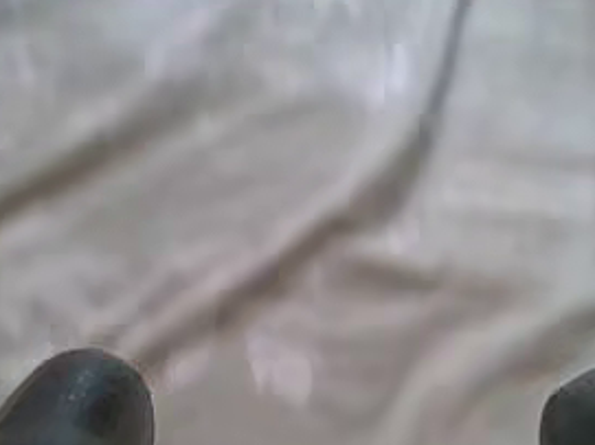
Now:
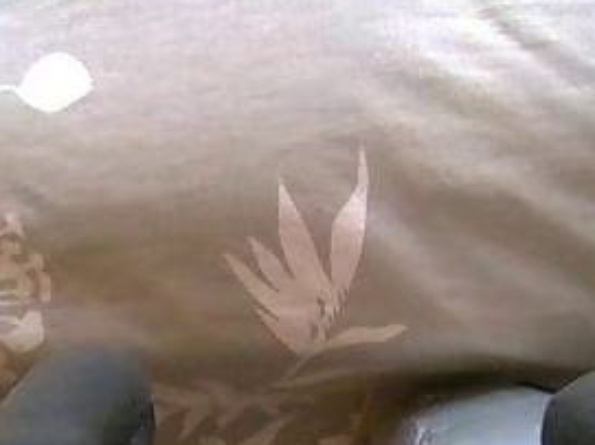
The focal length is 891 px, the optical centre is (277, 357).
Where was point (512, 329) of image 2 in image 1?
out of view
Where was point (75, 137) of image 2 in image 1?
out of view
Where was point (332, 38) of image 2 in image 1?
out of view
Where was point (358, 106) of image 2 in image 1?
out of view
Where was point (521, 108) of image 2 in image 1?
out of view
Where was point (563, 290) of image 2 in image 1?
out of view
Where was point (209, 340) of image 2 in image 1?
out of view
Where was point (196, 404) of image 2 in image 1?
out of view
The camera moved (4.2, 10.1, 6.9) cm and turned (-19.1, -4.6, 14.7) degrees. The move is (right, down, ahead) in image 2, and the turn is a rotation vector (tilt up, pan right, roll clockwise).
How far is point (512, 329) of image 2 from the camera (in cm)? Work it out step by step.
Same point in image 1: out of view, so can't triangulate
Estimated depth ≈ 28.4 cm
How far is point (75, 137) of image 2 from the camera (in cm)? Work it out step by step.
Same point in image 1: out of view, so can't triangulate
Estimated depth ≈ 27.2 cm
